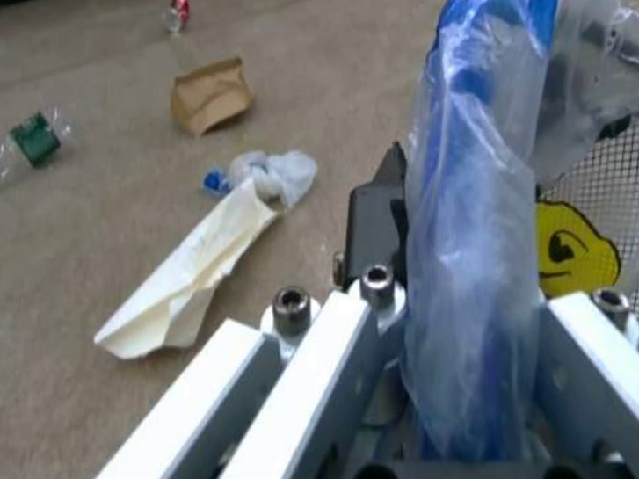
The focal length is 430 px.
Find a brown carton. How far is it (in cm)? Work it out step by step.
Location: (210, 94)
Endpoints: (172, 113), (247, 81)
Size in the image = √((247 − 172)² + (113 − 81)²) = 82 px
Real size ≈ 15.6 cm
Depth = focal length × real size ÷ size in the image = 430 × 15.6 ÷ 82 = 81.8 cm
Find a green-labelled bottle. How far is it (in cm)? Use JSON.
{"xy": [19, 150], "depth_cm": 77.5}
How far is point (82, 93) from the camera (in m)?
1.013
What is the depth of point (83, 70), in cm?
110.3
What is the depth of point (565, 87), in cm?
16.7
